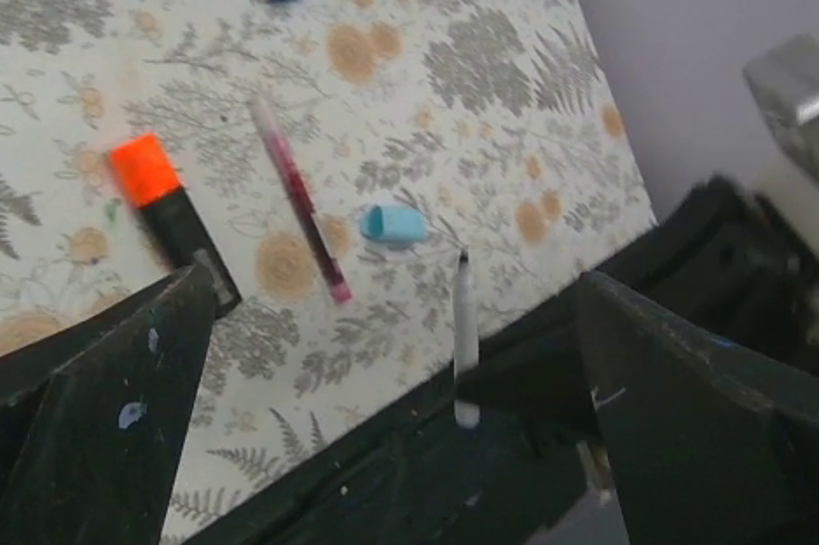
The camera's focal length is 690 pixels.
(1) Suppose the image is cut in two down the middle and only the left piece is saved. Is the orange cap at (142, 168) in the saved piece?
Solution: yes
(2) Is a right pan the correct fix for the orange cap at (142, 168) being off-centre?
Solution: no
